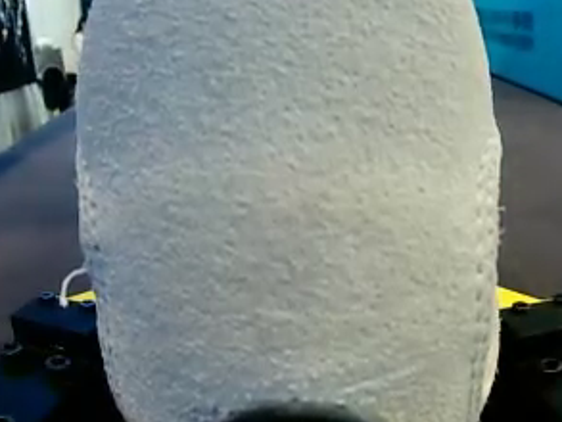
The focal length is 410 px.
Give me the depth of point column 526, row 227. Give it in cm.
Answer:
About 17.6 centimeters.
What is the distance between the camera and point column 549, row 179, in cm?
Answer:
About 21.1 centimeters.
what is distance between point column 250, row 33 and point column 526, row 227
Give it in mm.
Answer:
About 185 millimeters.
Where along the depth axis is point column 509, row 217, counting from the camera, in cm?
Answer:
About 18.8 centimeters.
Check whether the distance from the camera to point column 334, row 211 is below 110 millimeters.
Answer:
Yep.
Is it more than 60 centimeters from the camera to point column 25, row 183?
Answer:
Nope.
